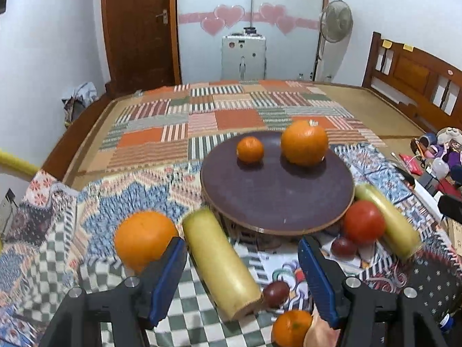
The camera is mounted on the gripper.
Does nudging the peach-coloured fruit located at (319, 342) toward the left edge of the picture mean closing in on the big orange located at (143, 236) sideways?
yes
If this photo were flipped left-to-right, would the yellow corn cob located at (222, 267) appear to the left or right of the red tomato located at (364, 222)?
right
Which side, left or right, should the arm veer to avoid clipping the peach-coloured fruit located at (319, 342)?
left
Trimming the image from the bottom edge upward, which of the small orange located at (250, 150) or the peach-coloured fruit located at (319, 342) stays visible longer?
the small orange
Which image half, left or right, should the arm drop a lid in so it shares a side with the red tomato located at (364, 222)?
right
If the photo is trimmed a little at a time from the top, which of the red tomato located at (364, 222) or the peach-coloured fruit located at (319, 342) gets cut off first?
the red tomato
